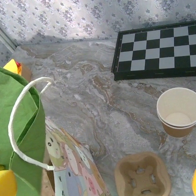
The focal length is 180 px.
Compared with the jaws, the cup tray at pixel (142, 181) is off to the right.
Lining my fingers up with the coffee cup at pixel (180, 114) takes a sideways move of 0.189m right.
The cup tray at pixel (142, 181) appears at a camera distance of 0.400m.
